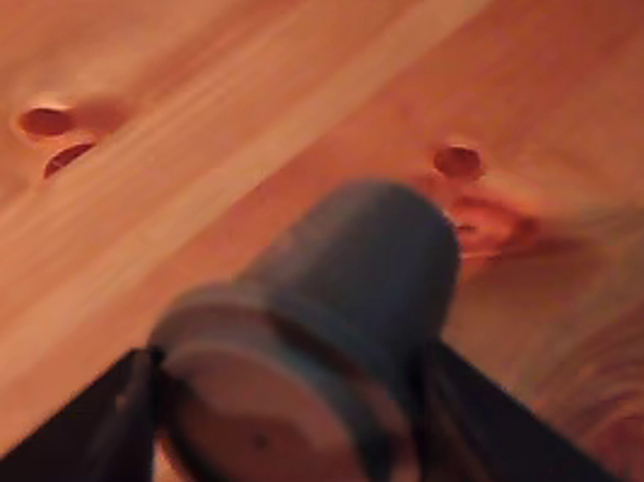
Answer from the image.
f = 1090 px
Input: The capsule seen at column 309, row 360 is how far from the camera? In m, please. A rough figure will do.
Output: 0.12 m
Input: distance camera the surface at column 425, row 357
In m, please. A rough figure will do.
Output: 0.13 m
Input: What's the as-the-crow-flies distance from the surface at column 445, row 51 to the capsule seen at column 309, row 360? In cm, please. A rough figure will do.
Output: 27 cm
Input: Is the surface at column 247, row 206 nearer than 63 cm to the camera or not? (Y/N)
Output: Y
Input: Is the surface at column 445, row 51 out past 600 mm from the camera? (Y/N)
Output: N
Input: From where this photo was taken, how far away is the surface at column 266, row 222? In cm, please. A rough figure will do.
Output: 32 cm
